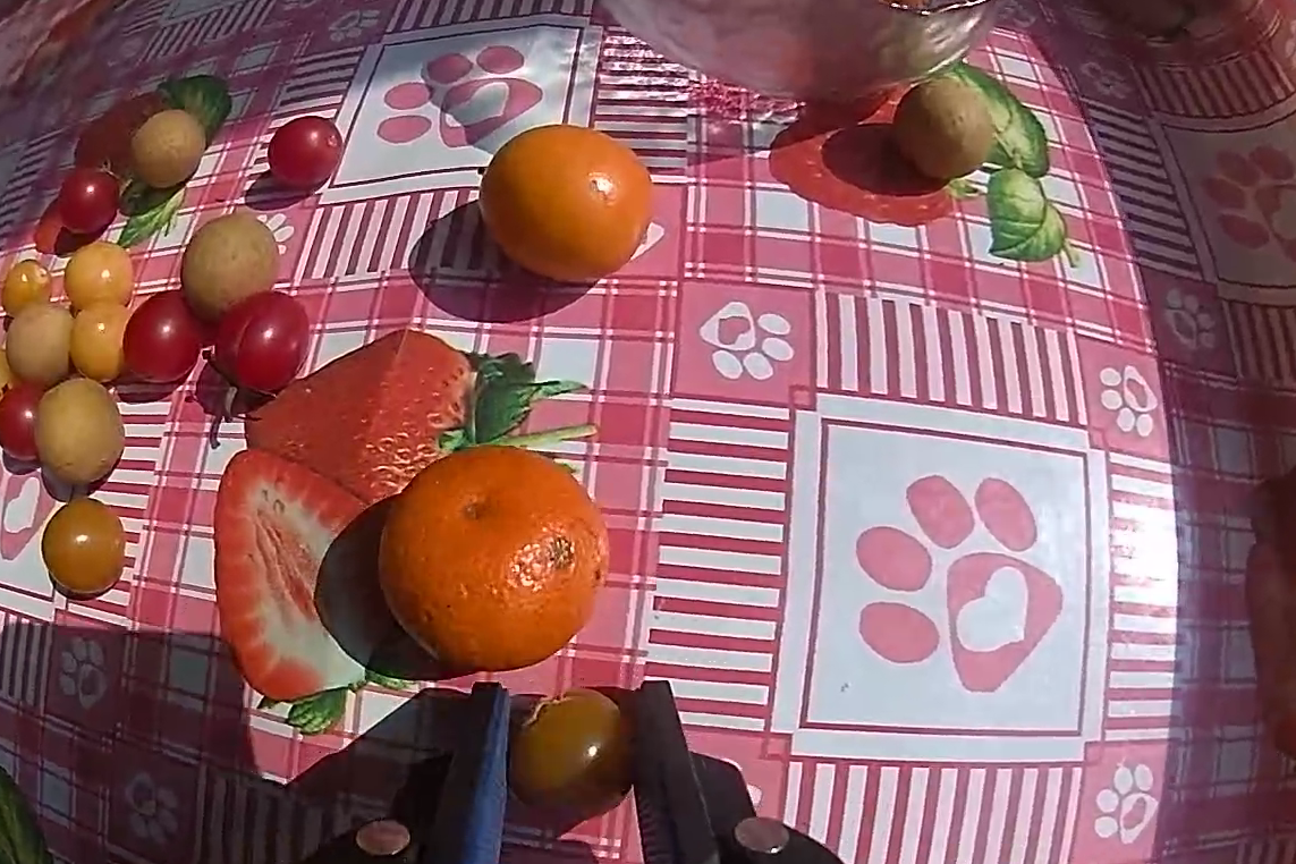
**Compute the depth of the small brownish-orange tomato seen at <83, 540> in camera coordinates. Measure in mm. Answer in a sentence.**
In this image, the depth of the small brownish-orange tomato seen at <83, 540> is roughly 138 millimeters.

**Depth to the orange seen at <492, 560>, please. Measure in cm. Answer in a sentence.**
Seen from the camera, the orange seen at <492, 560> lies at a depth of 10.8 centimeters.

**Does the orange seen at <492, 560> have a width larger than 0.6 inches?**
Yes.

